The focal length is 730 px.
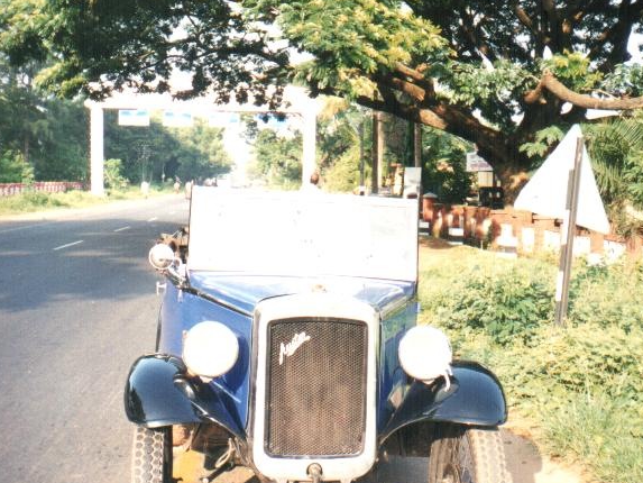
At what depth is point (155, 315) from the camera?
9.30m

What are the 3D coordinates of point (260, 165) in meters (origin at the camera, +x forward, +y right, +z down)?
(58.72, -4.82, -6.06)

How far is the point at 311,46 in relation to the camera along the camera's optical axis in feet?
35.3

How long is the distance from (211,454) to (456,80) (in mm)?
10258

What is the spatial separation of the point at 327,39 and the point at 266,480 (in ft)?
27.8

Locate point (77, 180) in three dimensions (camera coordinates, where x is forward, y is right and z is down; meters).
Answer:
(50.78, -16.59, -4.17)

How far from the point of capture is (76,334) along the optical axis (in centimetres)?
804

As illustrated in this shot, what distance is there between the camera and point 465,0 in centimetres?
1572

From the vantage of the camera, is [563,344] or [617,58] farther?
[617,58]

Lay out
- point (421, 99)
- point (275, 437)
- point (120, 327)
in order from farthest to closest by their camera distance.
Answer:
point (421, 99) → point (120, 327) → point (275, 437)

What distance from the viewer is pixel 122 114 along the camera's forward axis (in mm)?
32182

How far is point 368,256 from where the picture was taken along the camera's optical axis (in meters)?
4.22

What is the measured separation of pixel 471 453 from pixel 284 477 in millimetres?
900

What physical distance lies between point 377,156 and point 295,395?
24435 millimetres

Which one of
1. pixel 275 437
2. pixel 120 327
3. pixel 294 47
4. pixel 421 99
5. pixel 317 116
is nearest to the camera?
pixel 275 437

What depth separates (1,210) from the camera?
29530 mm

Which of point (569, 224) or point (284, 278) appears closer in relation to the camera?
point (284, 278)

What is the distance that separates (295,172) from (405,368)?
51735mm

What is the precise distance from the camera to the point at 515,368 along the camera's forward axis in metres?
5.84

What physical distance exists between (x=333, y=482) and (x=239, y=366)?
68cm

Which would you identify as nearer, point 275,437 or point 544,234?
point 275,437

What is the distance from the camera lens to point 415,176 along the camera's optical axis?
57.4ft

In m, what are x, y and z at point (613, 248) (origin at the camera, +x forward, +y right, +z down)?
(11.06, 4.52, 0.11)
